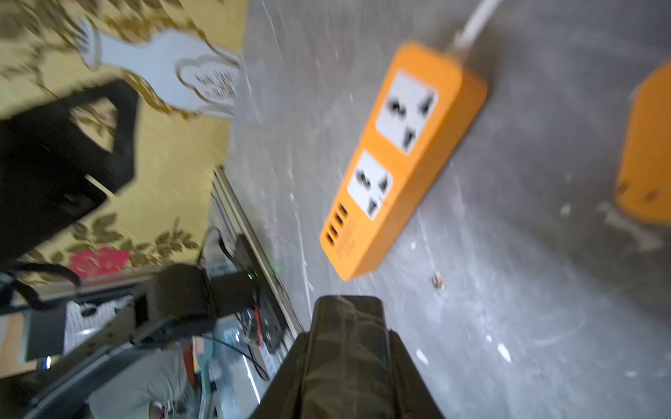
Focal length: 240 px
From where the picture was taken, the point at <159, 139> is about 0.470 m away.
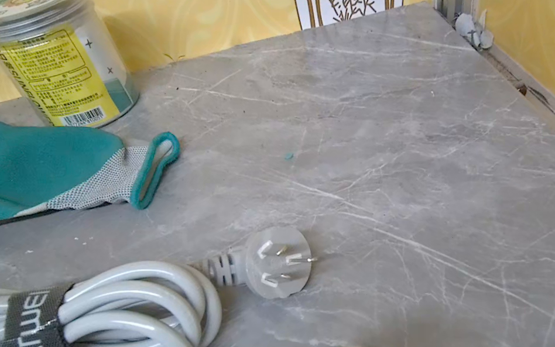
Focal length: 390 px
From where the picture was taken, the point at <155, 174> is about 0.298 m away.
